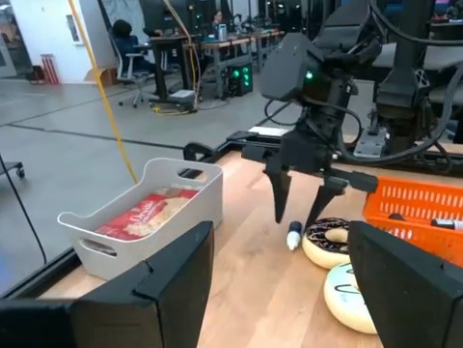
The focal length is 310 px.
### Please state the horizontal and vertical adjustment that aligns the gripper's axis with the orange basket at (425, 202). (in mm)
236 right and 128 down

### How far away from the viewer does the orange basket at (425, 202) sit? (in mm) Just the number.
440

